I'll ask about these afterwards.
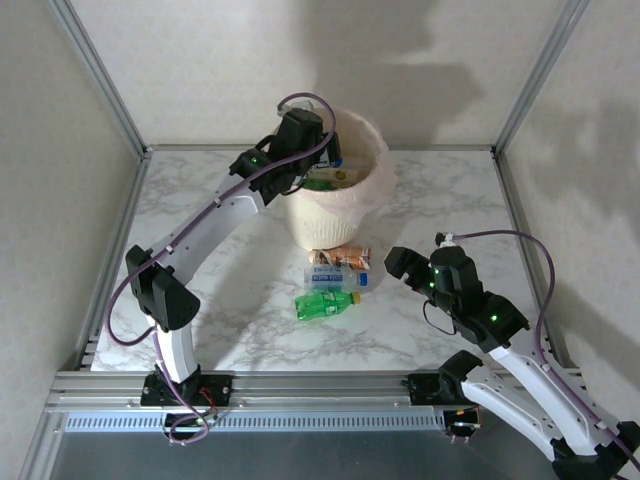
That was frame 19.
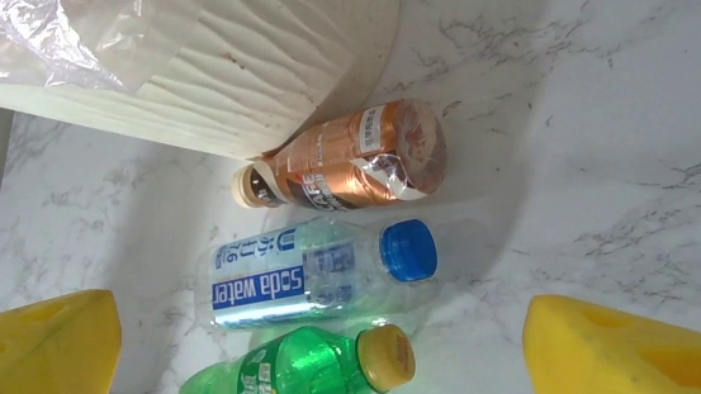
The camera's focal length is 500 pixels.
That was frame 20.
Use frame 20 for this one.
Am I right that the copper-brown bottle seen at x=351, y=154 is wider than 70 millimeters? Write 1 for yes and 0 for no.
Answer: 0
